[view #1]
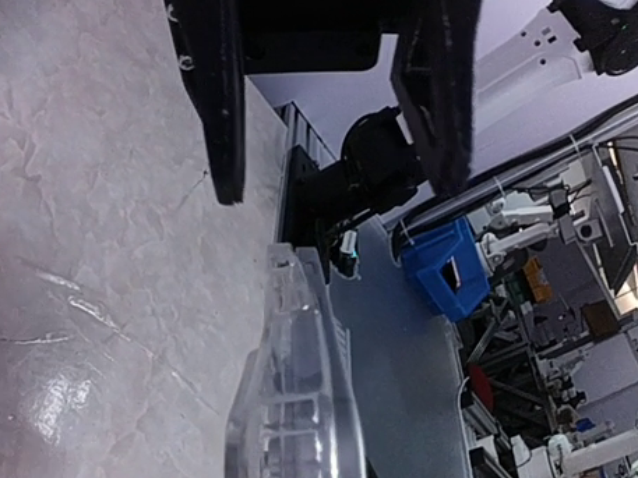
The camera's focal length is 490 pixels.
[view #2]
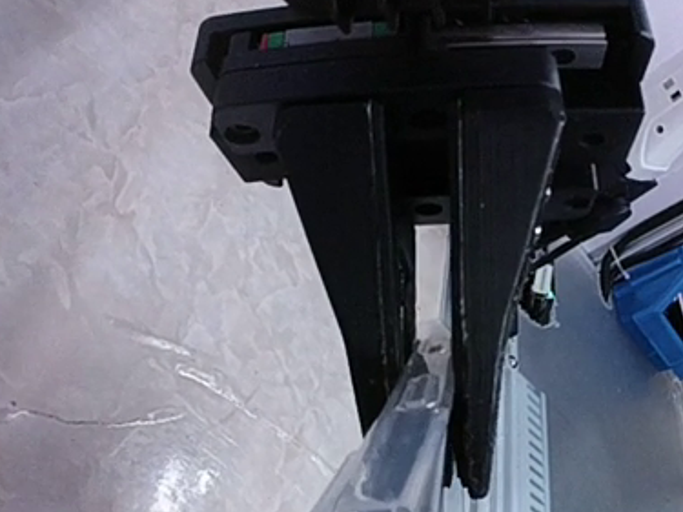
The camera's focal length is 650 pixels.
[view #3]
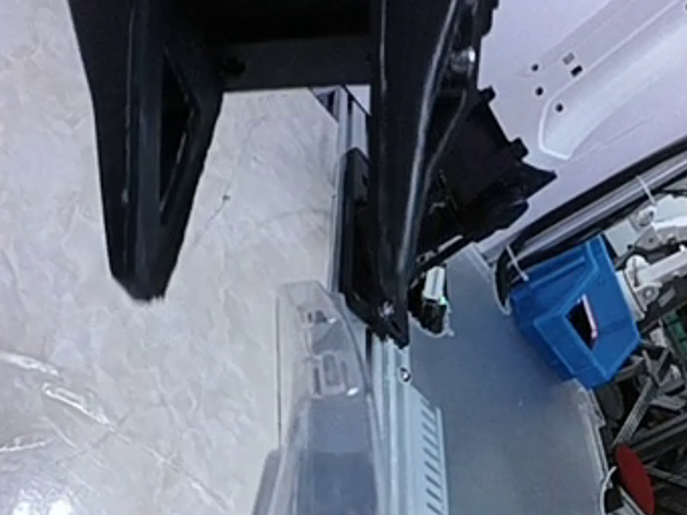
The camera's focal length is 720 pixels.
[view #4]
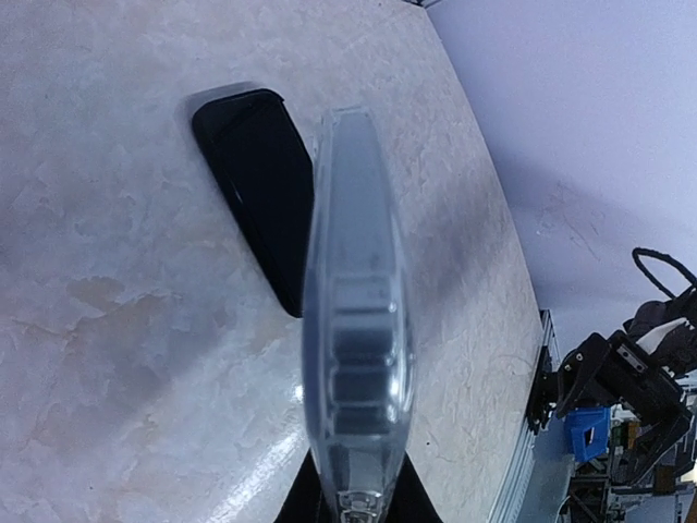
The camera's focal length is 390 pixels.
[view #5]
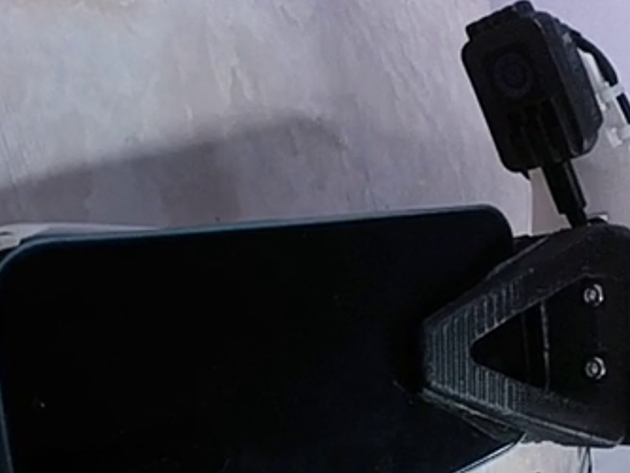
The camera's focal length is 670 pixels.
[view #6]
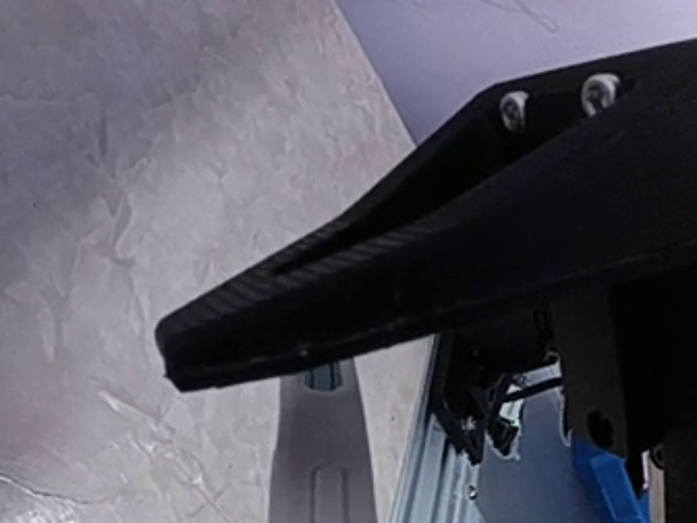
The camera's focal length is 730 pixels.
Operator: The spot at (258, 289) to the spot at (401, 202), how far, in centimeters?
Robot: 3.2
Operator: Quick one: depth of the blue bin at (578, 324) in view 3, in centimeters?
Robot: 85.3
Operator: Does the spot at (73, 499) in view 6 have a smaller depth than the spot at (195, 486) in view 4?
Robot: No
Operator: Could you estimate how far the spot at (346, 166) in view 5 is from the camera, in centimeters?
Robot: 25.7
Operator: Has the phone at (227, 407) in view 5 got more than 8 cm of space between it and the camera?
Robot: Yes
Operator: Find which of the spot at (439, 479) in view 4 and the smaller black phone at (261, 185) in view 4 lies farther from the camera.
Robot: spot at (439, 479) in view 4
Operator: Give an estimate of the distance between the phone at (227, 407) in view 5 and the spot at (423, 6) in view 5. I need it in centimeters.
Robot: 35.2
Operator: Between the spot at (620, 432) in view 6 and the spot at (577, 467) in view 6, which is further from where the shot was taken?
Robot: spot at (577, 467) in view 6
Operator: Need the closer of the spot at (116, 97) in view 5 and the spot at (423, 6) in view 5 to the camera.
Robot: spot at (116, 97) in view 5
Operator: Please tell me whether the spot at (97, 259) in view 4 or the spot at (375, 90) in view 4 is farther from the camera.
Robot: spot at (375, 90) in view 4
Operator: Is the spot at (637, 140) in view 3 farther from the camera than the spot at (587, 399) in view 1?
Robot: No
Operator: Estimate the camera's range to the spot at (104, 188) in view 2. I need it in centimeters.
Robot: 26.5
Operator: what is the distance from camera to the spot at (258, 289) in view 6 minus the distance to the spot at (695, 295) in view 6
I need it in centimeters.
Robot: -2.8
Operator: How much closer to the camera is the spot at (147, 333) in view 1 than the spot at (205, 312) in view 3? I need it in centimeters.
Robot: 8.1
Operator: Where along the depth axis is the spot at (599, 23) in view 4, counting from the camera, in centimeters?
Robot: 49.2
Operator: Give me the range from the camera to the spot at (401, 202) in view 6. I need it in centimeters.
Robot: 10.4
